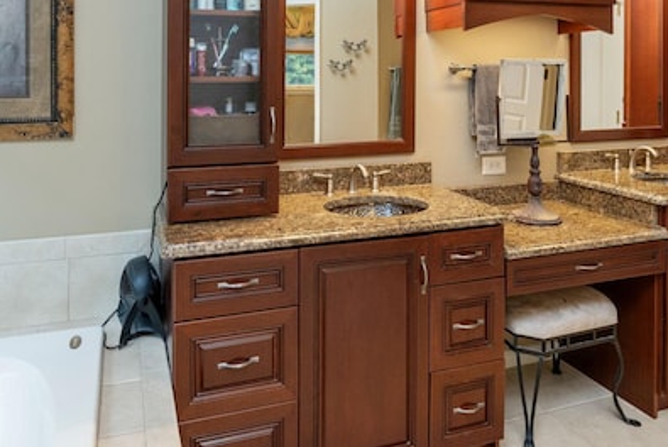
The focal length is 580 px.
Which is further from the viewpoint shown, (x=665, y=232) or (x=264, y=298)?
(x=665, y=232)

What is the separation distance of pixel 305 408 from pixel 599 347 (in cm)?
157

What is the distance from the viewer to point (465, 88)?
8.67ft

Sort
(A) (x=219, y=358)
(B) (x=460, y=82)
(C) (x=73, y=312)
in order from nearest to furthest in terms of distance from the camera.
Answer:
(A) (x=219, y=358)
(C) (x=73, y=312)
(B) (x=460, y=82)

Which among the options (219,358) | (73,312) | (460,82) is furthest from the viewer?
(460,82)

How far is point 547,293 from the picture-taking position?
2469 mm

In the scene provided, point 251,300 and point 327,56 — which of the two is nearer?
point 251,300

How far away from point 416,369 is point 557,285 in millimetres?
642

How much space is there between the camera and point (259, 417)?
72.6 inches

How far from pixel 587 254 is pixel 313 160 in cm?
111

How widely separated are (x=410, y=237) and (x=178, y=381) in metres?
0.84

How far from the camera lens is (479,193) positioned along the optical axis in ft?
8.93

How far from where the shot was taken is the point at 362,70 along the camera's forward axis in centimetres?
243

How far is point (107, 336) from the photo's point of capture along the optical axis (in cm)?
204

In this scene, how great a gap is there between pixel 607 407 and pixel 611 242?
795mm

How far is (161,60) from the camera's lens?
2.10m

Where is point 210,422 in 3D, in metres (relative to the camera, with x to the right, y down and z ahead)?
(-0.37, 0.59, 1.78)

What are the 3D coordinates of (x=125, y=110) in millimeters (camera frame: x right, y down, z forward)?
(-771, -416, 2079)

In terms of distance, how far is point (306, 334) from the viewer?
1.86 meters

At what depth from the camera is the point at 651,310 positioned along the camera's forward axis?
2.50 m

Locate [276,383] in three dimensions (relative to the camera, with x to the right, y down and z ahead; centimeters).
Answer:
(-18, 49, 185)

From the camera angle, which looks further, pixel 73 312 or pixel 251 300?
pixel 73 312

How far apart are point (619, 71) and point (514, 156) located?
2.46ft
